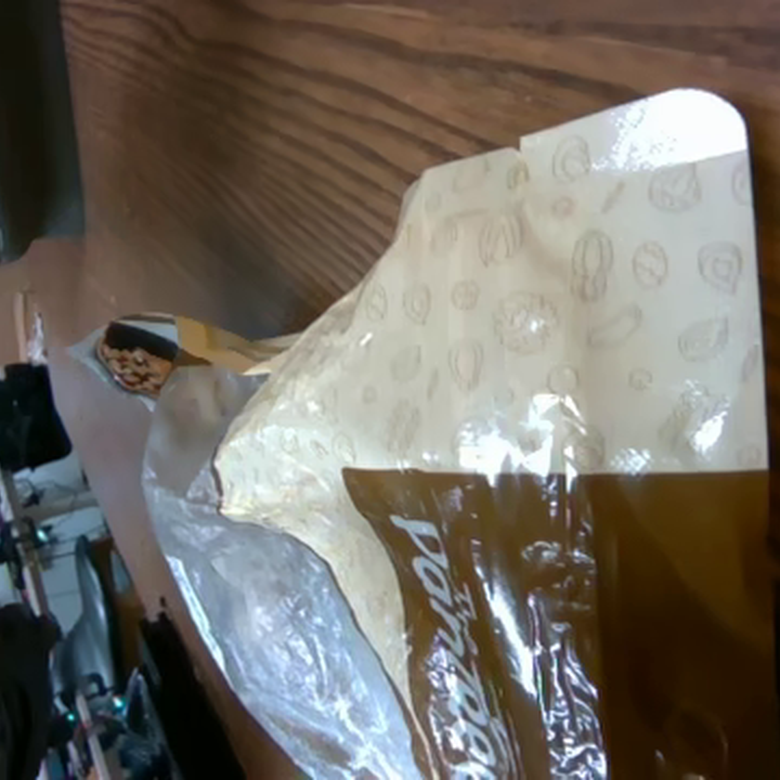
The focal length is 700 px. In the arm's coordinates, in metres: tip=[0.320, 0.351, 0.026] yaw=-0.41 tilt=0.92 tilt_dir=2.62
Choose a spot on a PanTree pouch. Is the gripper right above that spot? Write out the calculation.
PanTree pouch: at (495, 445)
Spot straight below the gripper: (478, 609)
Gap right in the picture ≈ 0.000 m
Gap up in the picture ≈ 0.025 m
Picture right, in the arm's axes = (cos(yaw), sin(yaw)) = (cos(-0.41), sin(-0.41)) = (0.917, -0.399)
Picture up, in the arm's axes = (-sin(yaw), cos(yaw)) = (0.399, 0.917)
Move = gap right × picture right + gap up × picture up = 0.000 × (0.917, -0.399) + 0.025 × (0.399, 0.917) = (0.010, 0.023) m
New position = tip + move = (0.320, 0.351) + (0.010, 0.023) = (0.330, 0.374) m
Distance to move = √(0.010² + 0.023²) = 0.025 m
Lined up (within 0.02 m)? 0.025 ≥ 0.02, so no
